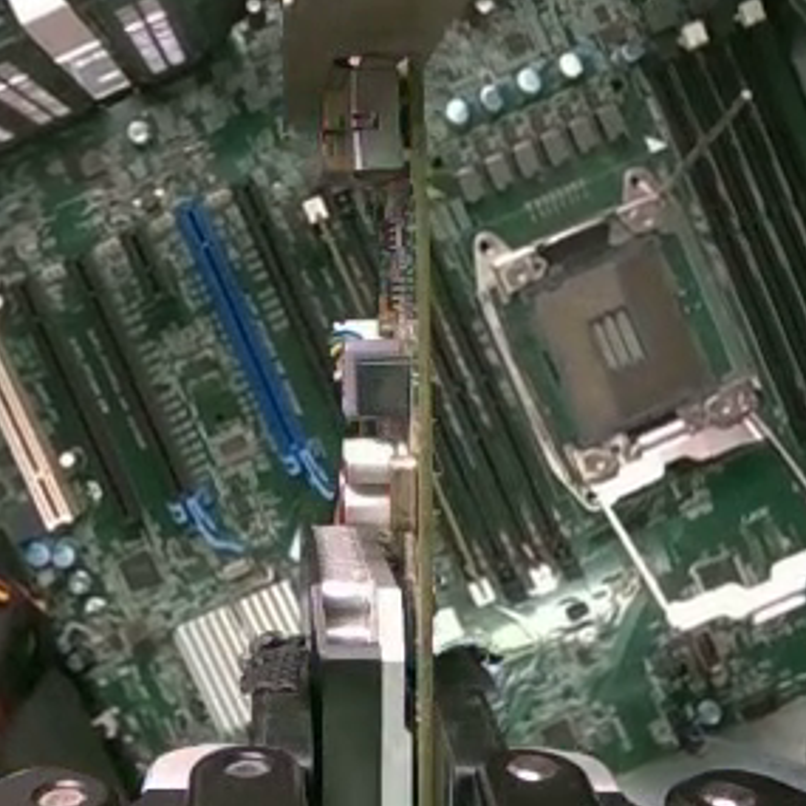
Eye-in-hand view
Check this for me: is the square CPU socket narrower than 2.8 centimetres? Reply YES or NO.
NO.
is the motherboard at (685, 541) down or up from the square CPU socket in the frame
Down.
